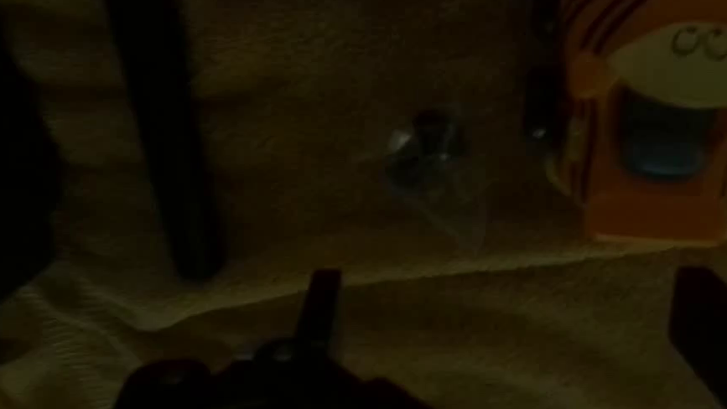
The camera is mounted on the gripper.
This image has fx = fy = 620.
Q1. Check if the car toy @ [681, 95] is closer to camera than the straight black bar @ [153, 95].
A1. yes

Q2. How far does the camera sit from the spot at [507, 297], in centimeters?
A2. 28.6 centimeters

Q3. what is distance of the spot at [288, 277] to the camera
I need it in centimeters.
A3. 28.9 centimeters

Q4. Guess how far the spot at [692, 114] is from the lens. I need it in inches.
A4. 7.3 inches

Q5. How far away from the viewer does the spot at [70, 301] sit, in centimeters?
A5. 33.5 centimeters

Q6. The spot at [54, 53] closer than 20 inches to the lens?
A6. yes

